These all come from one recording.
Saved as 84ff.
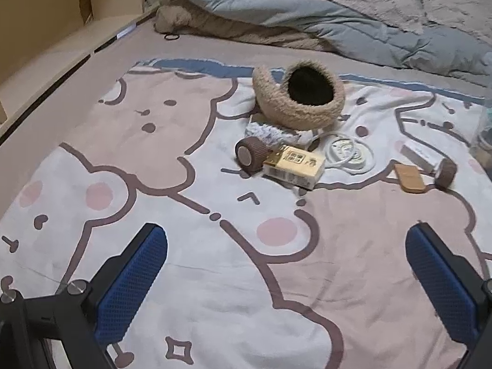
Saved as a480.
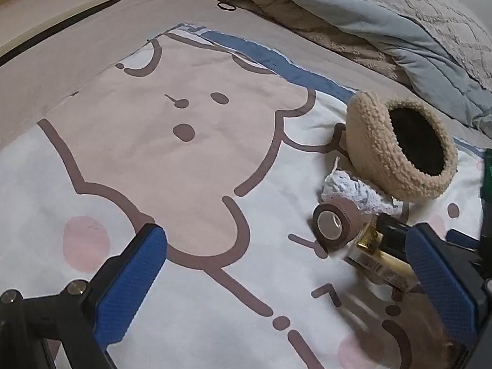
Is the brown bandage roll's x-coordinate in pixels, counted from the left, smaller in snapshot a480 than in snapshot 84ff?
no
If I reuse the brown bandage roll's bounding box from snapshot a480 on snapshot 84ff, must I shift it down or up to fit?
up
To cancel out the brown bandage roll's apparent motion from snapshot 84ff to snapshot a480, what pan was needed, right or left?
right
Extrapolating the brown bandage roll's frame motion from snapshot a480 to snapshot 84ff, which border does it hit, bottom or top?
top
